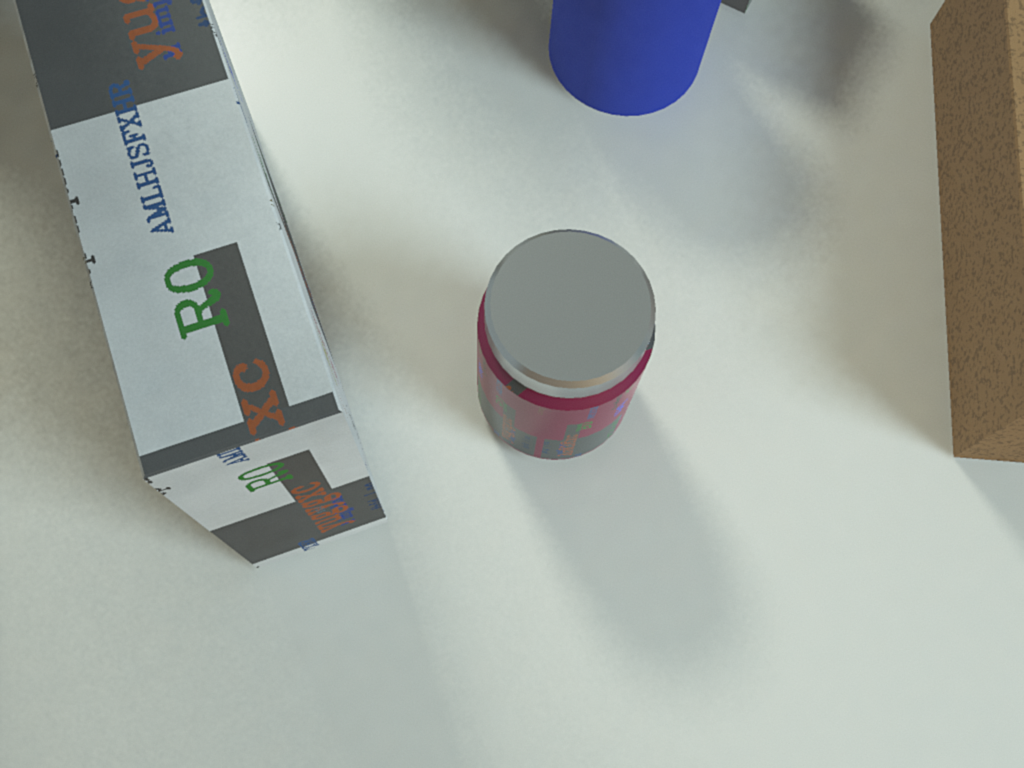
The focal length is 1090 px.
Of the box near [197, 276] and the jar near [563, 342], is the latter farther from the camera? Reply YES or NO. YES
How far away from the viewer does the surface at [931, 359] sit? Use a full sentence. The distance from the camera to the surface at [931, 359] is 48.7 centimeters.
distance camera the surface at [608, 413]
Use a full sentence. The surface at [608, 413] has a depth from the camera of 41.2 centimeters.
